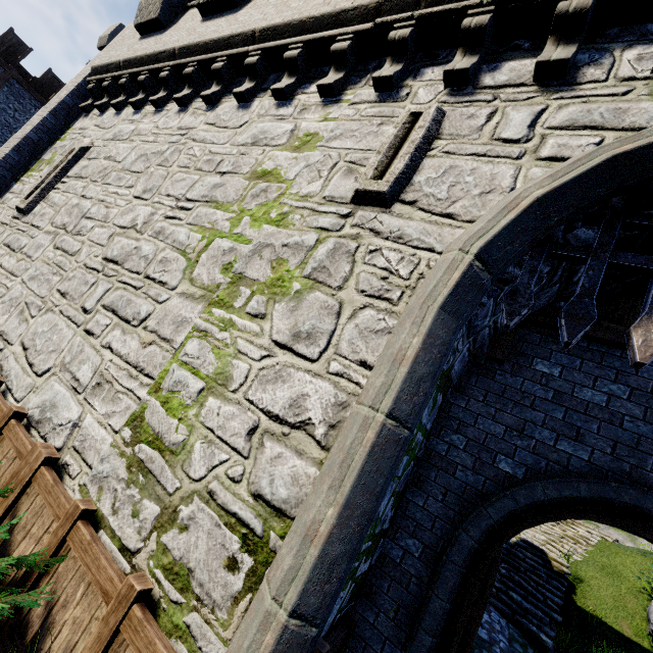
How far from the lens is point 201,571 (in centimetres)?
253

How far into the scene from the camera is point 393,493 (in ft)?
12.5

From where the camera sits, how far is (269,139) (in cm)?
520

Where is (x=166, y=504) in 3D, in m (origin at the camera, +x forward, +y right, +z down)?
(2.90, -1.42, 1.58)

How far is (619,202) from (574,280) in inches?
49.8

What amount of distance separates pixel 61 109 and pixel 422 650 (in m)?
14.7

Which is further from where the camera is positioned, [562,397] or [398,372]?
[562,397]

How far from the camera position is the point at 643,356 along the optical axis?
2635 millimetres

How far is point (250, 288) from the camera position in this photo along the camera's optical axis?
148 inches

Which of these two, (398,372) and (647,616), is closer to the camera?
(398,372)

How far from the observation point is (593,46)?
3.54 metres

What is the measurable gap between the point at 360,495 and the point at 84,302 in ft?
16.6

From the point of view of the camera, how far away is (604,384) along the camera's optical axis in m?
4.25

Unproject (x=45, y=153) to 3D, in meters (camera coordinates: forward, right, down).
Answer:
(9.42, -8.11, -4.99)

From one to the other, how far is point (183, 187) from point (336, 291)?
3.90 metres

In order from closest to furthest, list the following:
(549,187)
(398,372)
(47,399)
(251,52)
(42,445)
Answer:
(398,372)
(549,187)
(42,445)
(47,399)
(251,52)

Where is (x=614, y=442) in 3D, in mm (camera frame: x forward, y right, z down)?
(3951, 3488, 1401)

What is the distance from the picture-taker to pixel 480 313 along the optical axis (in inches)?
148

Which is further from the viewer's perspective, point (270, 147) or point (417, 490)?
point (270, 147)

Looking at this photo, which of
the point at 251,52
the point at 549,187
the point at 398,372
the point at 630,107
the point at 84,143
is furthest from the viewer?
the point at 84,143

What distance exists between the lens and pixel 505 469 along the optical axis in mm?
4215

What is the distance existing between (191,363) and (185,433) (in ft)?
2.45

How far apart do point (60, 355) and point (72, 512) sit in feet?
8.22
